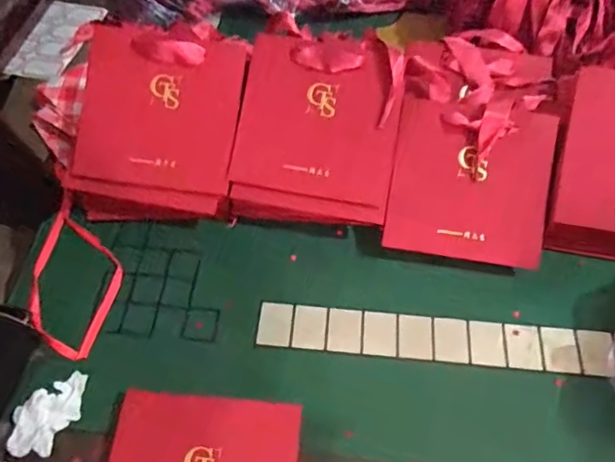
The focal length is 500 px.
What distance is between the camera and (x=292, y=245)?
1.604ft

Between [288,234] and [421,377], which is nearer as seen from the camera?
[421,377]

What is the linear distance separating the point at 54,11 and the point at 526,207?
2.061ft

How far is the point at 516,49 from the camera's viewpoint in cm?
48.7

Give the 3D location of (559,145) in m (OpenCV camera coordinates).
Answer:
(0.228, -0.077, 0.455)

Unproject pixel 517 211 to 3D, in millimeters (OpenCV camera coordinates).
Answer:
(191, -18, 458)

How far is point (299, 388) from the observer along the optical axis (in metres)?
0.42

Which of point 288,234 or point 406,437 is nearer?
point 406,437

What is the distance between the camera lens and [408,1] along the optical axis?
0.64 metres

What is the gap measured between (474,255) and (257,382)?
22.4 centimetres

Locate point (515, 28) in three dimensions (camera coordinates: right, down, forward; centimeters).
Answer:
(21.4, -20.9, 52.0)

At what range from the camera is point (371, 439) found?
40.2 centimetres

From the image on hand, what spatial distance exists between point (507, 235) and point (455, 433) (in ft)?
0.59

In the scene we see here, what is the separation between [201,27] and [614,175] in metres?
0.40

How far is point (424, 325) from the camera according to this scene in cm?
44.7

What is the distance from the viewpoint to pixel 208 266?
1.581 ft

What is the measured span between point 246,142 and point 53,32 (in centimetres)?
37.7

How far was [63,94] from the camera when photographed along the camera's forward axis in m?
0.54

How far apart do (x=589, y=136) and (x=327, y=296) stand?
0.28 metres

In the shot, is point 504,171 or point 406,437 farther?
point 504,171

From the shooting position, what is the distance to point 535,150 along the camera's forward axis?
0.46 metres
